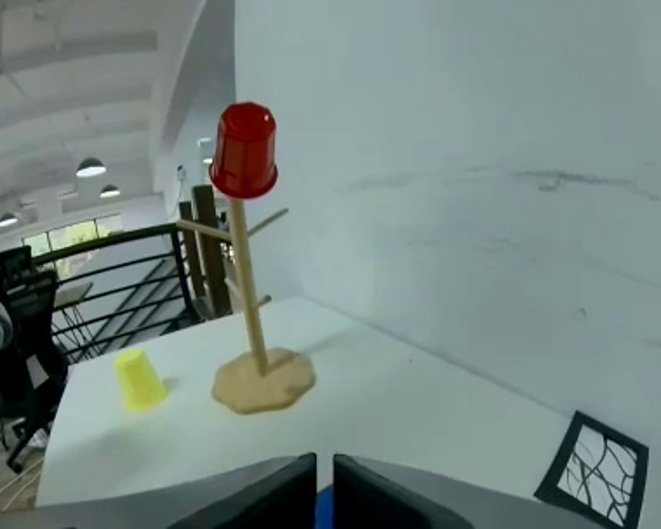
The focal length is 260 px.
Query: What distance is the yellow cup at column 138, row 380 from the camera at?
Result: It's about 30.1 centimeters away.
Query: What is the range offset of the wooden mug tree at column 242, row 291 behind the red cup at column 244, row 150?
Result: 10.6 centimeters, approximately.
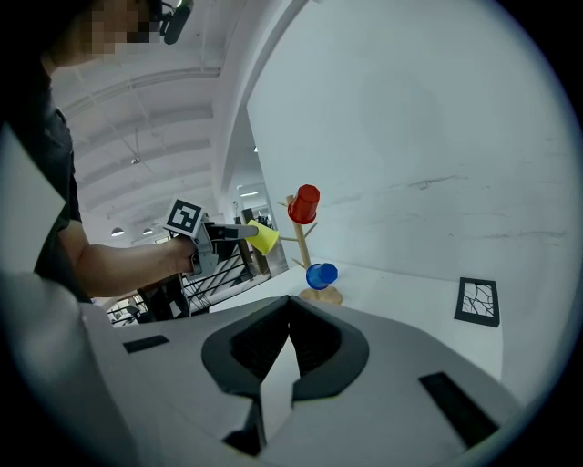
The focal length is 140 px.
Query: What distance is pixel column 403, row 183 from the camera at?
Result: It's about 32.6 centimeters away.
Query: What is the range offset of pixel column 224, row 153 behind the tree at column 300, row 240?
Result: 153.3 centimeters, approximately.
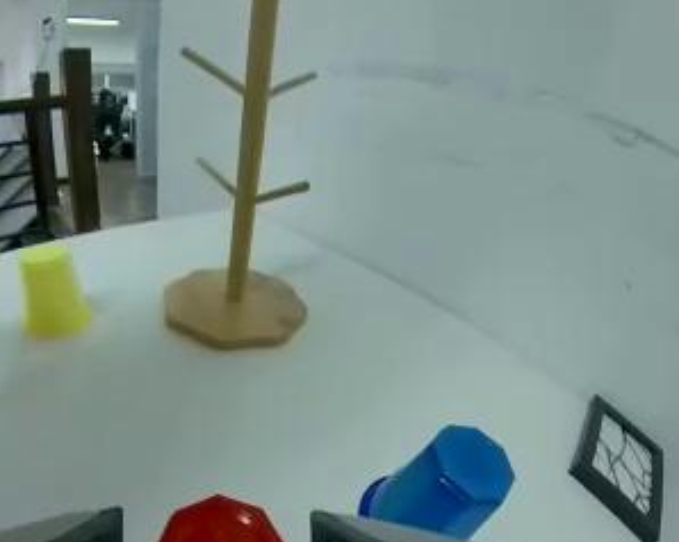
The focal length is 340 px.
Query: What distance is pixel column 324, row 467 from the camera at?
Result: It's about 21.8 centimeters away.
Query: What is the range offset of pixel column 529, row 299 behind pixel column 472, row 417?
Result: 12.5 centimeters, approximately.
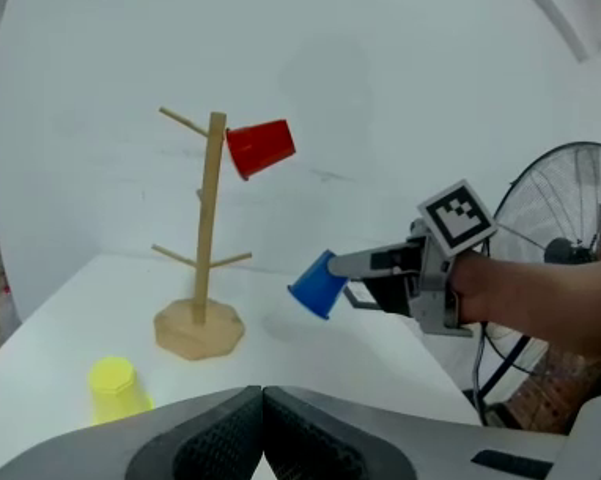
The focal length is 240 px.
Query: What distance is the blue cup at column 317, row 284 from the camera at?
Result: It's about 29.7 centimeters away.
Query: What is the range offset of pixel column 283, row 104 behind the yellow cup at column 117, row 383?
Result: 37.9 centimeters, approximately.
